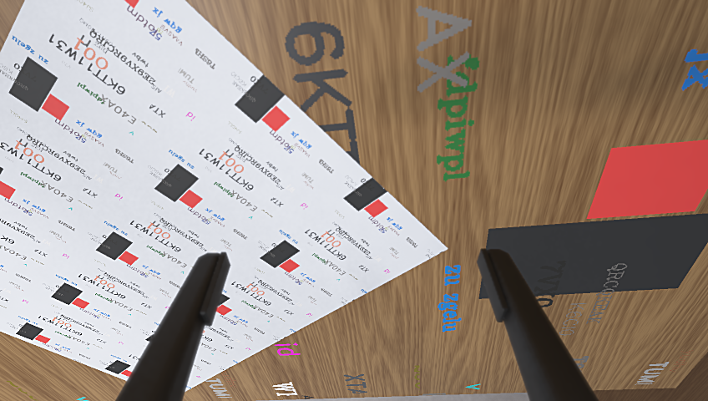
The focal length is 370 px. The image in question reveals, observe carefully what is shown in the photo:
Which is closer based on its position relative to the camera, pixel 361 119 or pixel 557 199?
pixel 361 119

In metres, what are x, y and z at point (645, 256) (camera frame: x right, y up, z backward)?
(0.166, -0.032, -0.212)

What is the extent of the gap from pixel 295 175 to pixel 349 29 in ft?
0.237

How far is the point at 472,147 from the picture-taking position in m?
0.171

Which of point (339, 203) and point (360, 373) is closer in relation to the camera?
point (339, 203)

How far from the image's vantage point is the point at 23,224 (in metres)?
0.208

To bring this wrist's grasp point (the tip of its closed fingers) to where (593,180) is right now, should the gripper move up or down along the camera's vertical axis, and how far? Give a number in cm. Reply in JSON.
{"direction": "up", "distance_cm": 2.6}

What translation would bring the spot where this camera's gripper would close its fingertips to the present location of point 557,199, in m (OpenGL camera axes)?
(0.103, 0.017, -0.080)

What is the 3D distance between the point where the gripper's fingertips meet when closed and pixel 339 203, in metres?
0.086

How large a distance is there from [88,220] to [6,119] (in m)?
0.061

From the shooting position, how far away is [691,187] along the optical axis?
18.2cm

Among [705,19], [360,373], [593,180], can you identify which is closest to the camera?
[705,19]

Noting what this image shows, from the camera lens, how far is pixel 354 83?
0.504 feet

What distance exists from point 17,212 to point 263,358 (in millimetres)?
186

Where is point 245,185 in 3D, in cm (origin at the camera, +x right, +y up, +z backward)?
(-5.4, 0.8, -18.7)

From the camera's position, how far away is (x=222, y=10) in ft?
0.451

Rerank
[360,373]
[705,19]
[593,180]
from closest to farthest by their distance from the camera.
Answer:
[705,19] < [593,180] < [360,373]

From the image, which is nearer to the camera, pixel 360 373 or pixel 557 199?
pixel 557 199

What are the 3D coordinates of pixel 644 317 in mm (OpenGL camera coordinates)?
(194, -78, -248)

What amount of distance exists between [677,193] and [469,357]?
0.570ft

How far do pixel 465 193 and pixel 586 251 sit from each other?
8.5cm

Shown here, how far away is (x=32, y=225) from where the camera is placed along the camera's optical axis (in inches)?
8.20

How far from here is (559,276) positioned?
0.736ft

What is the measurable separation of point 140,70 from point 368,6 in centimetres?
9.5

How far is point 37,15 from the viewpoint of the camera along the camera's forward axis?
0.140 m

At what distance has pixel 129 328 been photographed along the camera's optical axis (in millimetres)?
270
